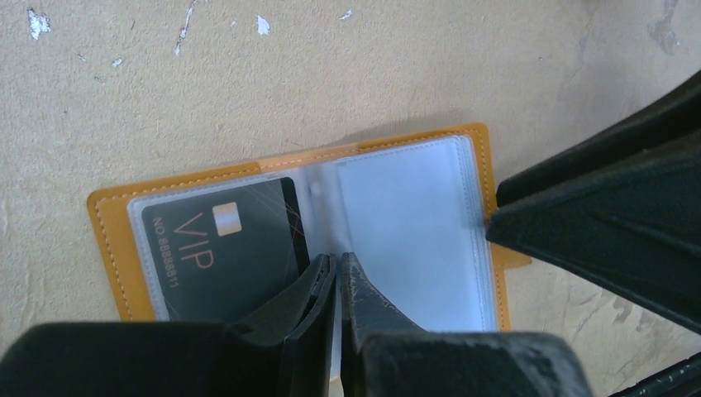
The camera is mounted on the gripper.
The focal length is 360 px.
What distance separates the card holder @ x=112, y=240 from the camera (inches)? About 4.8 inches
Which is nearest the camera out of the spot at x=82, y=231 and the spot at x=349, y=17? The spot at x=82, y=231
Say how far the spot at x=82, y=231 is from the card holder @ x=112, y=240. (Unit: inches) About 0.4 inches
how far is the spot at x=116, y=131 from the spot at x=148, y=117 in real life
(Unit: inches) About 0.4 inches
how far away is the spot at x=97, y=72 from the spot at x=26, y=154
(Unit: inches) About 1.4 inches
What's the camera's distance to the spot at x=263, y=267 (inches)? About 5.4 inches
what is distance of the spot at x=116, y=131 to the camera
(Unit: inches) About 4.8 inches
